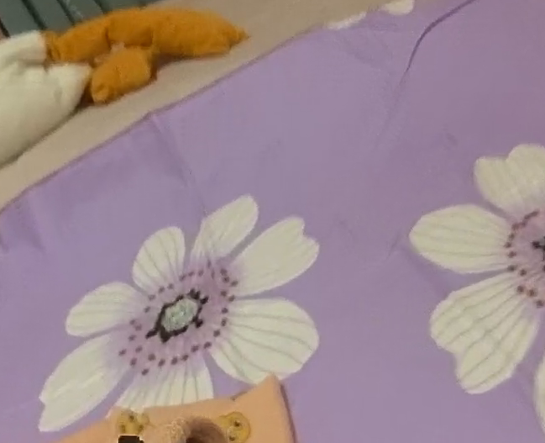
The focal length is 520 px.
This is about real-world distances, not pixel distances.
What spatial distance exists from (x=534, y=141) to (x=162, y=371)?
0.372 meters

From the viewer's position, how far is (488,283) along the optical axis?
12.59 inches

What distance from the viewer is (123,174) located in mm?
558

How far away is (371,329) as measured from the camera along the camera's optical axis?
32.1cm

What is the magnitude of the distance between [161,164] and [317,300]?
0.894 ft

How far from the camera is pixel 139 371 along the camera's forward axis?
35.3 cm

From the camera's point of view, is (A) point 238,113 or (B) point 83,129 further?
(B) point 83,129

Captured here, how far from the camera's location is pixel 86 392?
351mm

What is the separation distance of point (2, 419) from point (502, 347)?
14.55 inches

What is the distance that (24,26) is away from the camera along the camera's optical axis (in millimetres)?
1167

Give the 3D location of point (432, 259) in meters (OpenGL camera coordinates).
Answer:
(0.114, -0.023, -0.353)

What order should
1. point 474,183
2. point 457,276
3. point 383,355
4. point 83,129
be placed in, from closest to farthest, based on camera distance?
point 383,355 < point 457,276 < point 474,183 < point 83,129

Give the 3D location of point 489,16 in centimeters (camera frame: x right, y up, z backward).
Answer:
(26.7, 24.8, -54.7)

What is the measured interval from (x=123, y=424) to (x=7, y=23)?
1.210 metres

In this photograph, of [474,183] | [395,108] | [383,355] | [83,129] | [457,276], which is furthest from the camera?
[83,129]

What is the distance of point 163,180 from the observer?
21.57 inches

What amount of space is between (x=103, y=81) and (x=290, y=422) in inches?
23.81

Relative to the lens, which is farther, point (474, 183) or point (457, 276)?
point (474, 183)

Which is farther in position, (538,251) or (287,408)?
(538,251)

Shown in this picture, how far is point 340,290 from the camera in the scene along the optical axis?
0.356 metres

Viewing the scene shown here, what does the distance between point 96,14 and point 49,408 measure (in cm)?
111.0

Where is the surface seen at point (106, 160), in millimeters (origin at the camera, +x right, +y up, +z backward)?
(-184, 73, -565)

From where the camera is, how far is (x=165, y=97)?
1.941 ft
